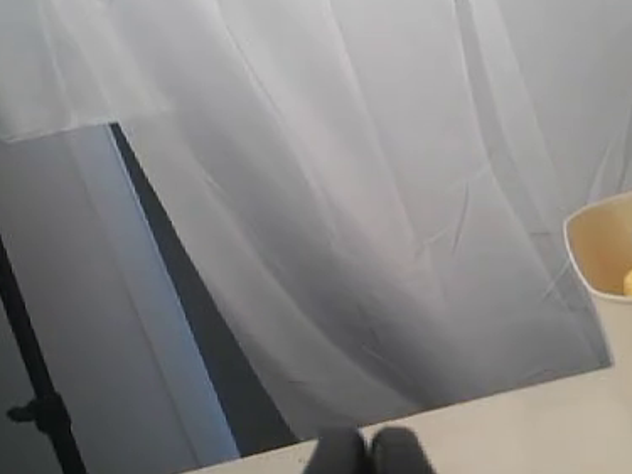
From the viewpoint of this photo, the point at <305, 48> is 0.811 meters away.
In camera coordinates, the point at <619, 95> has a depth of 0.757 meters.
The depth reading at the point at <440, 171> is 0.813 meters.
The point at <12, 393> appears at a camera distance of 1.063 meters.
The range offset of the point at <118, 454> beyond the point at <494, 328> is 0.275 meters.
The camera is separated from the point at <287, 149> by 0.854 meters.
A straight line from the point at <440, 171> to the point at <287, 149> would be 0.159 meters long.
